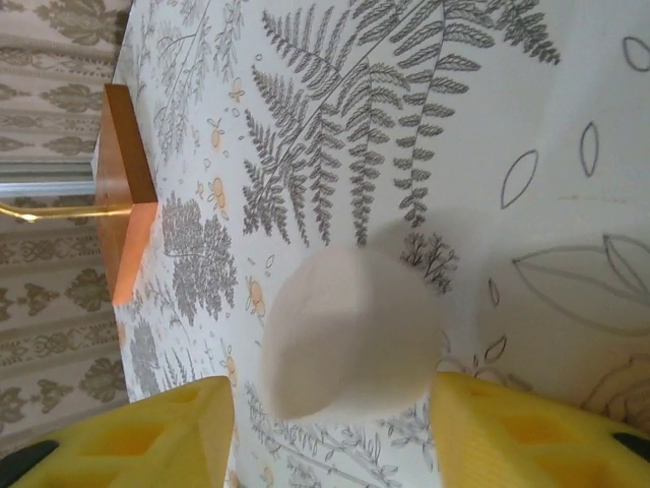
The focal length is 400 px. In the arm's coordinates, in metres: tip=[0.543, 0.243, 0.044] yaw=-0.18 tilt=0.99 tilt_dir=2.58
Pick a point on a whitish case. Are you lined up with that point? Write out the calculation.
Whitish case: at (349, 346)
Spot straight below the gripper: (337, 393)
Offset right in the picture ≈ 0.002 m
Offset up in the picture ≈ 0.012 m
Picture right, in the arm's axes = (cos(yaw), sin(yaw)) = (cos(-0.18), sin(-0.18)) = (0.984, -0.179)
Picture up, in the arm's axes = (-sin(yaw), cos(yaw)) = (0.179, 0.984)
Move = offset right * picture right + offset up * picture up = 0.002 * (0.984, -0.179) + 0.012 * (0.179, 0.984) = (0.004, 0.011) m
Goal = tip + move = (0.543, 0.243) + (0.004, 0.011) = (0.547, 0.254) m
Distance to move = sqrt(0.004^2 + 0.011^2) = 0.012 m
Lined up (within 0.02 m)? 0.012 < 0.02, so yes
